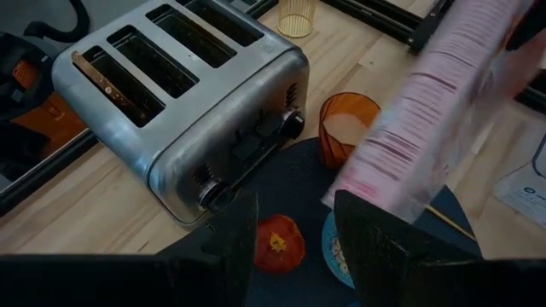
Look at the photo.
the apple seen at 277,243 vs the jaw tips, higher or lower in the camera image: Lower.
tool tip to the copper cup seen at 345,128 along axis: 0.296 m.
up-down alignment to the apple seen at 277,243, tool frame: 0.159 m down.
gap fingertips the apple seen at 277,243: 0.242 m.
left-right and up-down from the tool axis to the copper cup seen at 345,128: 0.092 m to the right / 0.044 m down.
